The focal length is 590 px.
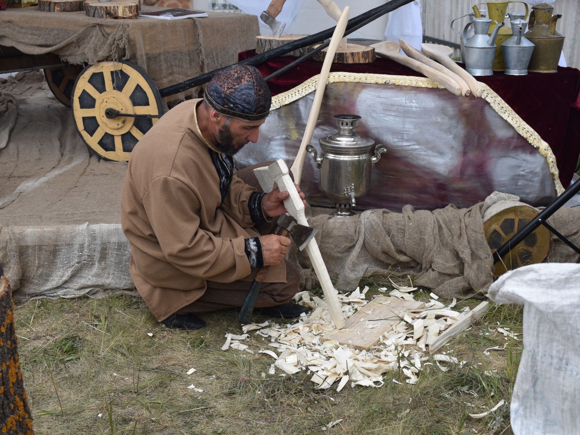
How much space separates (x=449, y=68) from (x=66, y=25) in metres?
2.56

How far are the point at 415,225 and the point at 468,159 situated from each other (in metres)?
0.57

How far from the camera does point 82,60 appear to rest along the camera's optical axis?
4.06 meters

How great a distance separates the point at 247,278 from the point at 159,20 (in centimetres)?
234

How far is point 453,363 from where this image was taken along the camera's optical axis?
2.44m

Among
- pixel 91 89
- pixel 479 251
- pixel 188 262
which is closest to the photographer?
pixel 188 262

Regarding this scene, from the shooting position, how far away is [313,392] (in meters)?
2.33

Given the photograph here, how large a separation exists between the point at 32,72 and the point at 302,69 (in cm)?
479

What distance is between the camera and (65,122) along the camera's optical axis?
533 cm

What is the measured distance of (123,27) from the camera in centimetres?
393

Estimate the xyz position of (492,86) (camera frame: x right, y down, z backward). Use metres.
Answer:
(1.15, -0.75, -3.36)

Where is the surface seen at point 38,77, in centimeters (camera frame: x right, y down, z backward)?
(-301, -168, -714)

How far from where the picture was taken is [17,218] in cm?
324

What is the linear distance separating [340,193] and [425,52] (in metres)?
1.29

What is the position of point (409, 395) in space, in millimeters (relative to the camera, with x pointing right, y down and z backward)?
(458, 681, -2263)

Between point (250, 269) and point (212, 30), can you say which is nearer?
point (250, 269)

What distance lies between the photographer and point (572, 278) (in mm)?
1695

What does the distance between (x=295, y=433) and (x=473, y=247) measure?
4.77 ft

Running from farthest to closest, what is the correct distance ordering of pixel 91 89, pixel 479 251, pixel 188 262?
pixel 91 89 > pixel 479 251 > pixel 188 262

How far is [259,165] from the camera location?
3176 millimetres

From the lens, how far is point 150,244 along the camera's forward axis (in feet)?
8.52

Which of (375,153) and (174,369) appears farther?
(375,153)

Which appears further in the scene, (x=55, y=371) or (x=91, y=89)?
(x=91, y=89)
